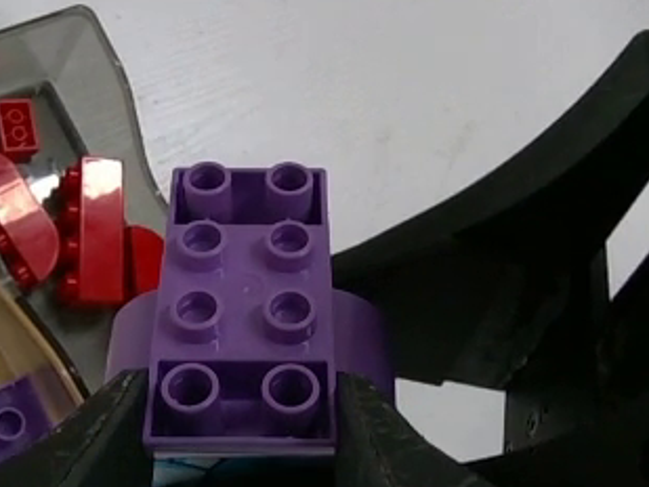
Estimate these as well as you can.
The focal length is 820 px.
From the camera's point of view, is the spot at (608, 475) more than 2 in away? Reply YES or NO. YES.
Find the distance between the spot at (97, 118) and the camera. 15.5 in.
Give me the depth of the spot at (286, 443). 5.2 in.
Distance of the spot at (286, 443) relative to the spot at (608, 475)? 1.9 in.
Need depth of the spot at (227, 22) from the camera. 17.6 in.
How far does the spot at (215, 206) lie from the point of view of this shot? 6.2 in.
